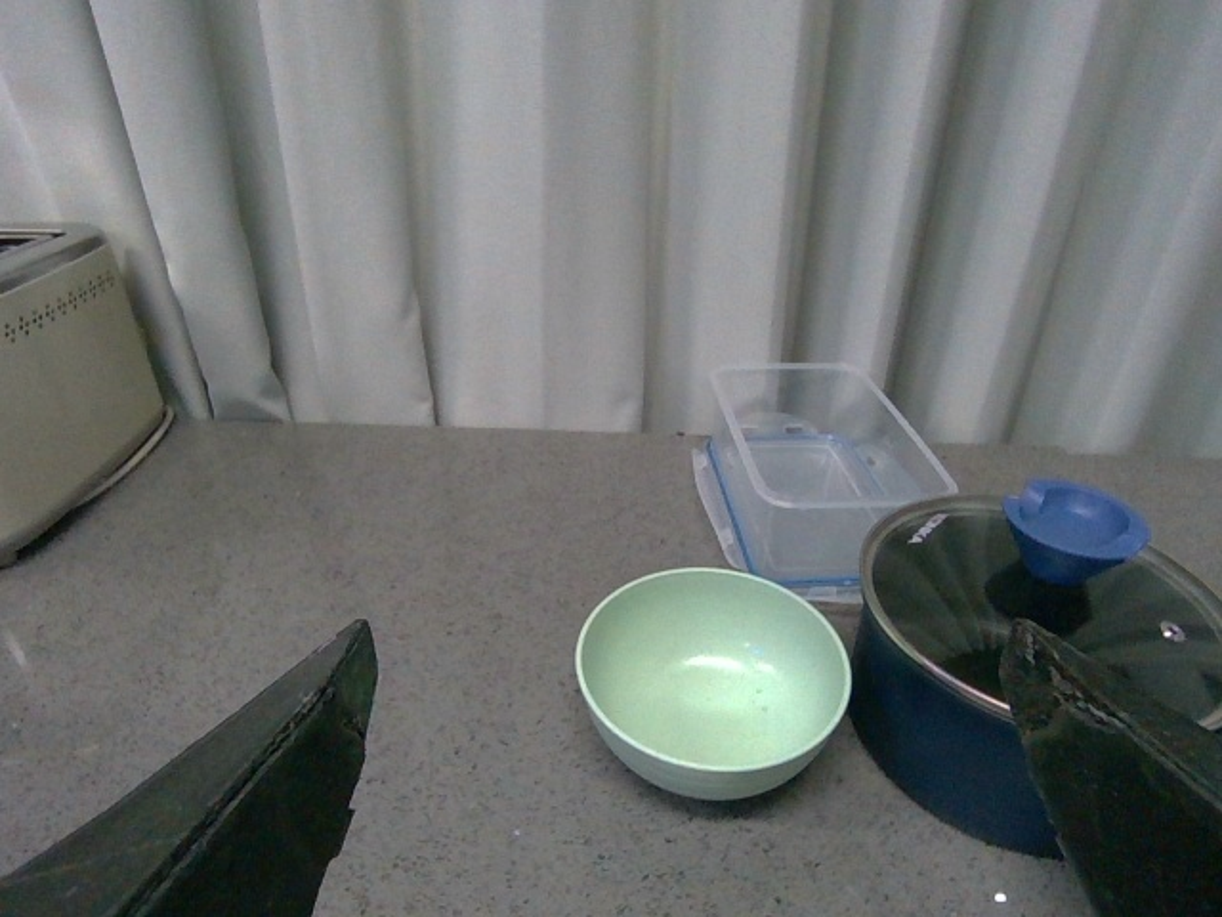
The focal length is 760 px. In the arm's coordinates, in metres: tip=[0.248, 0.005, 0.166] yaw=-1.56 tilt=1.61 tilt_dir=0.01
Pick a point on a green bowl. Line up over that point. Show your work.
Green bowl: pixel (713, 677)
Spot straight below the gripper: below the image
Error right in the image ~ 0.046 m
Error up in the image ~ 0.255 m
Image right, in the arm's axes = (cos(yaw), sin(yaw)) = (cos(-1.56), sin(-1.56)) = (0.011, -1.000)
Image up, in the arm's axes = (-sin(yaw), cos(yaw)) = (1.000, 0.011)
Move = error right * image right + error up * image up = 0.046 * (0.011, -1.000) + 0.255 * (1.000, 0.011) = (0.256, -0.043) m
New position = tip + move = (0.248, 0.005) + (0.256, -0.043) = (0.504, -0.038) m
Distance to move = sqrt(0.256**2 + (-0.043)**2) = 0.260 m
Lined up before moving (within 0.02 m)? 0.260 >= 0.02, so no
